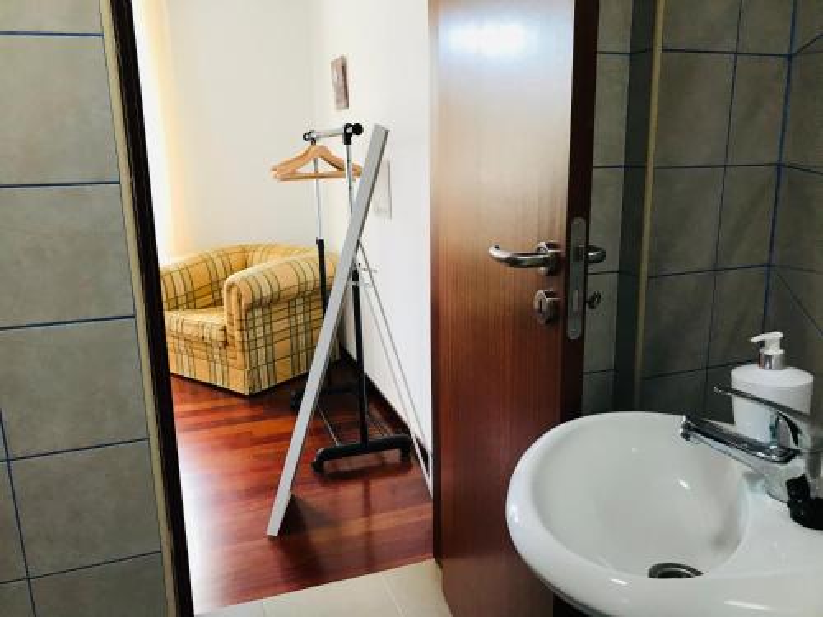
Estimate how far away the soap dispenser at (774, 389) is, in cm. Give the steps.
Opposite edges: (772, 331), (771, 441)
True span ≈ 15.1 cm
Apparent span = sqrt((772 - 771)^2 + (441 - 331)^2) = 110 px
Focal length ≈ 680 px
Depth = focal length * true span / apparent span = 680 * 15.1 / 110 = 93.3 cm
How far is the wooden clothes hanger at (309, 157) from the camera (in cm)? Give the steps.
Opposite edges: (270, 170), (361, 167)
True span ≈ 39.2 cm
Apparent span = sqrt((361 - 270)^2 + (170 - 167)^2) = 91 px
Depth = focal length * true span / apparent span = 680 * 39.2 / 91 = 292.9 cm
